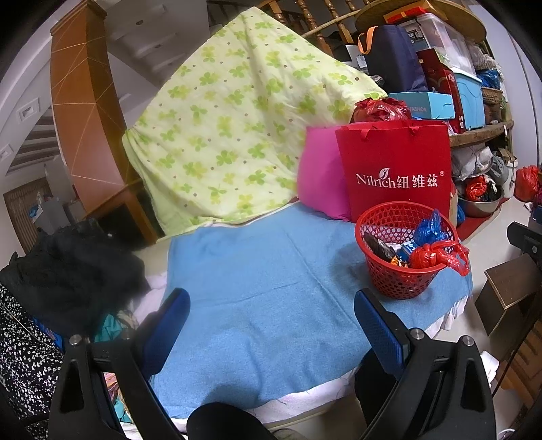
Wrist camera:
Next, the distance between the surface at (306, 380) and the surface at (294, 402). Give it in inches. about 2.7 in
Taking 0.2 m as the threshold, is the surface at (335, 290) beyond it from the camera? yes
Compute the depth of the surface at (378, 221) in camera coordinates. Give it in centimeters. about 47.9 cm
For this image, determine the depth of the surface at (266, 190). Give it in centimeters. about 116.7 cm
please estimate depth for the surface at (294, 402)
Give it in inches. about 12.6 in
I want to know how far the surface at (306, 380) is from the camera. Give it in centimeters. about 32.3 cm
